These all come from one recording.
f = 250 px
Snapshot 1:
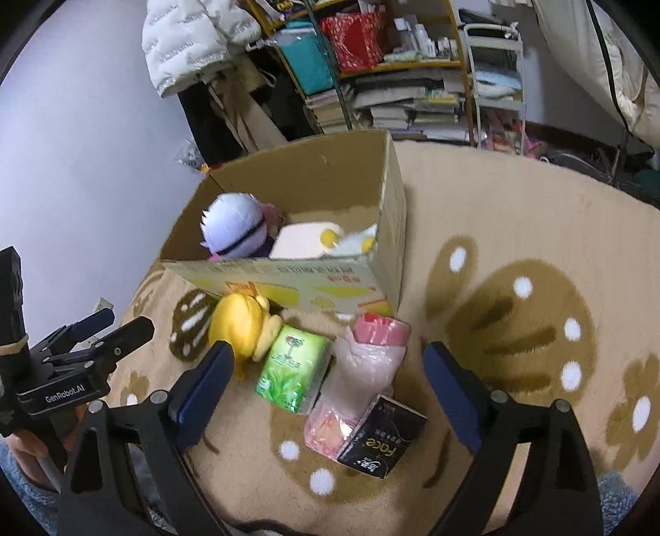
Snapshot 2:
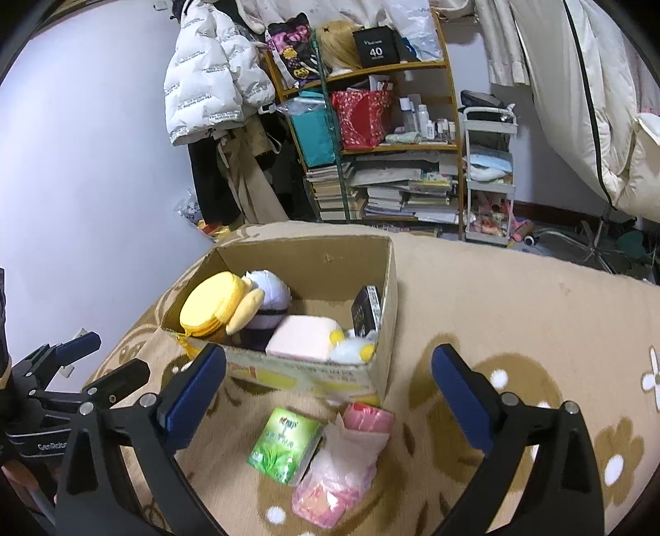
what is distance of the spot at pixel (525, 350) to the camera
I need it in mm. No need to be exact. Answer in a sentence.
I'd estimate 224 millimetres.
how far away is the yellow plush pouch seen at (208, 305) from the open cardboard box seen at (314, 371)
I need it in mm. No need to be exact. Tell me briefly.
Just about 123 millimetres.
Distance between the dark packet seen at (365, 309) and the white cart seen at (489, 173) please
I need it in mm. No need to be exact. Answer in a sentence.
I get 813 millimetres.
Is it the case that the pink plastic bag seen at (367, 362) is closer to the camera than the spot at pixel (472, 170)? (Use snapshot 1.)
yep
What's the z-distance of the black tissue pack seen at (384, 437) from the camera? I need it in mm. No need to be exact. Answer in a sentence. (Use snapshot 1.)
The camera is 163 millimetres from the black tissue pack seen at (384, 437).
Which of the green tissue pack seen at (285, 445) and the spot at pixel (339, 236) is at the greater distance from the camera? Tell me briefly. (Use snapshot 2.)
The spot at pixel (339, 236), by depth.
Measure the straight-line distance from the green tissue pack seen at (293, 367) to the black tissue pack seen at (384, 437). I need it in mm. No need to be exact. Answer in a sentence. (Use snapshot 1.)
I'd say 100 millimetres.
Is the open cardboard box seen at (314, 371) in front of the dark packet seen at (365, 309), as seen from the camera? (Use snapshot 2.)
yep
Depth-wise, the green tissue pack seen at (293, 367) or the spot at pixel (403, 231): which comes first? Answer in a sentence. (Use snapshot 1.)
I'd say the green tissue pack seen at (293, 367).
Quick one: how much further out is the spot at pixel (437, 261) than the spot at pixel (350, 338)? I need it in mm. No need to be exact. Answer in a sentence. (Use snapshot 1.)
The gap is 34 millimetres.
